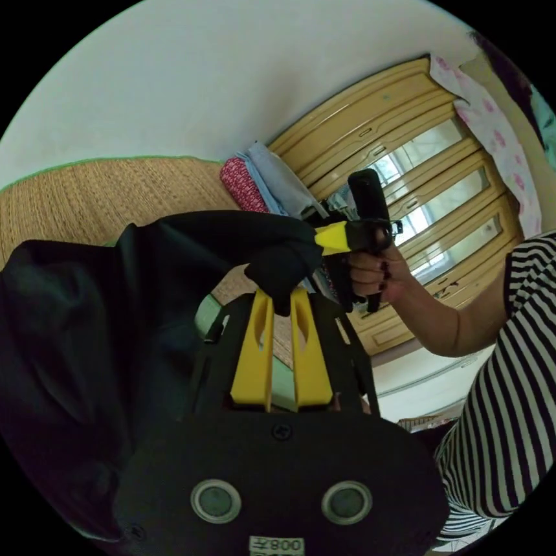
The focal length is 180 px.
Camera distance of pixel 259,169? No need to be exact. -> 73 centimeters
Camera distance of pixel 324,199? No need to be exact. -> 114 centimeters
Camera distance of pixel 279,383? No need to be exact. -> 43 centimeters
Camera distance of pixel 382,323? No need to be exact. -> 154 centimeters
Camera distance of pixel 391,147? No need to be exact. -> 87 centimeters
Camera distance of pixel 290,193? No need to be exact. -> 76 centimeters
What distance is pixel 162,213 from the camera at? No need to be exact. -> 44 centimeters
